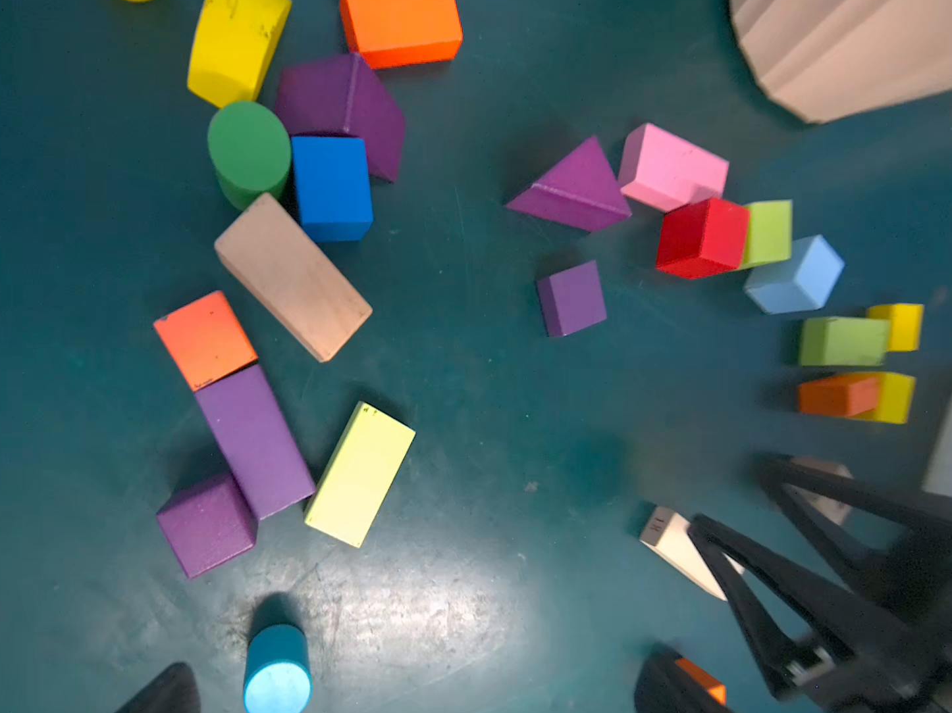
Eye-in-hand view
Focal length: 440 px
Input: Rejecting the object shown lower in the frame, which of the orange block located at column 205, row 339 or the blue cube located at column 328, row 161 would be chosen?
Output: The blue cube
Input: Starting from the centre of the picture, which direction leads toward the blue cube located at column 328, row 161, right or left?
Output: Left
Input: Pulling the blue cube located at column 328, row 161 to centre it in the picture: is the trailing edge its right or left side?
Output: Left
